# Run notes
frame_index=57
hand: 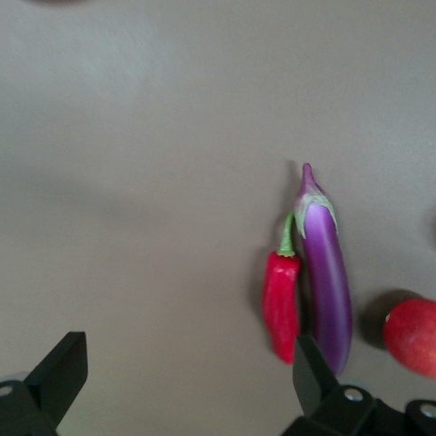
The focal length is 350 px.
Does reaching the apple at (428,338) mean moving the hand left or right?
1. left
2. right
2
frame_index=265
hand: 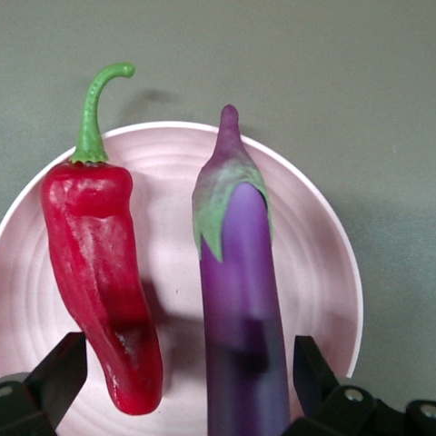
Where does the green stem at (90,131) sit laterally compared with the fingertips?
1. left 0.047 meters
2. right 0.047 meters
1
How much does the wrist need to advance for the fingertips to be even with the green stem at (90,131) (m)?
0.010 meters
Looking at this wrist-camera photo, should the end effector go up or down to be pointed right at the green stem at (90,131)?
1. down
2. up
2
